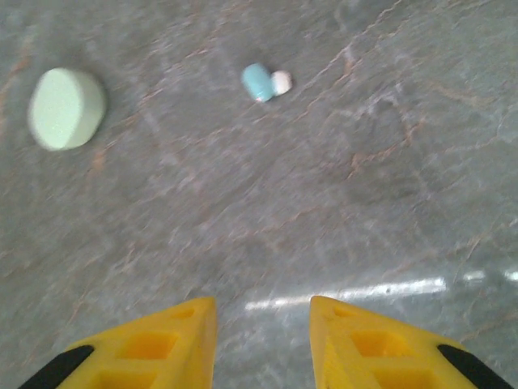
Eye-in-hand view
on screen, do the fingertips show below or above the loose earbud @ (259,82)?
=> Below
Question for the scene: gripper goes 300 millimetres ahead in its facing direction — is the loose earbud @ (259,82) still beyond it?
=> No
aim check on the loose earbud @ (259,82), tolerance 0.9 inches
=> No
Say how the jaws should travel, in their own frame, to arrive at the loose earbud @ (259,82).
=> Left: 2 millimetres, up: 51 millimetres, forward: 114 millimetres
